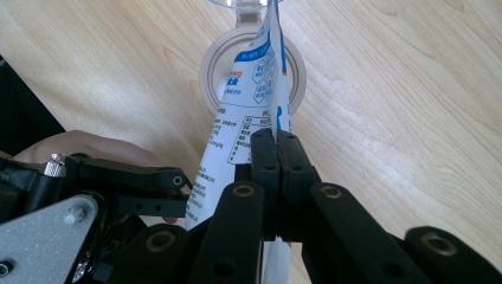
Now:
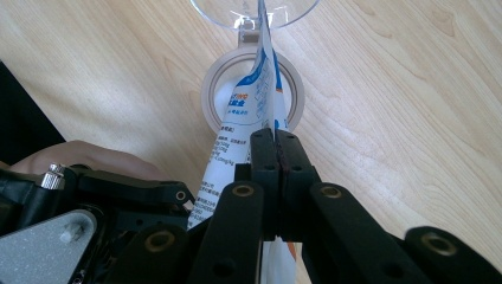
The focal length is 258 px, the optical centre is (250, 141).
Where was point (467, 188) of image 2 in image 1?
[482, 169]
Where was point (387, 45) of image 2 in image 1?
[392, 23]
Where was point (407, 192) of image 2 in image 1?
[419, 175]
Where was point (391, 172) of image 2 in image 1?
[400, 154]
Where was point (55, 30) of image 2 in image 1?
[53, 25]
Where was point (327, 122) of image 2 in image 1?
[332, 106]
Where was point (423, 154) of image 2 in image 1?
[434, 135]
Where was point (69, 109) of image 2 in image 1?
[71, 103]
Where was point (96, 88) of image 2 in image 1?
[97, 81]
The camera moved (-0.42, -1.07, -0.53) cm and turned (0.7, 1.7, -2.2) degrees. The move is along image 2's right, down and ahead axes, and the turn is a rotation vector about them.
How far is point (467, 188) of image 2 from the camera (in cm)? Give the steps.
Same point in image 1: (482, 169)
Lens distortion: small
Corrected for the turn = (482, 169) rotated by (-0.7, -1.7, 2.2) degrees = (468, 180)
Shift in y = 180 - 188 = -8 px, too small to triangulate
Estimated depth ~ 30.0 cm
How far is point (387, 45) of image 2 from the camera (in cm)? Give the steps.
Same point in image 1: (392, 23)
Lens distortion: small
Corrected for the turn = (392, 23) rotated by (-0.7, -1.7, 2.2) degrees = (386, 34)
Shift in y = 34 - 45 = -11 px
Pixels from centre = 34 - 141 = -107 px
Depth = (focal length * move down - pixels from centre * move ahead) / shift = (258 * (-1.07) - (-107) * (-0.53)) / (-11) = (-276.06 - 56.71) / (-11) = -332.77 / (-11) = 30.3 cm
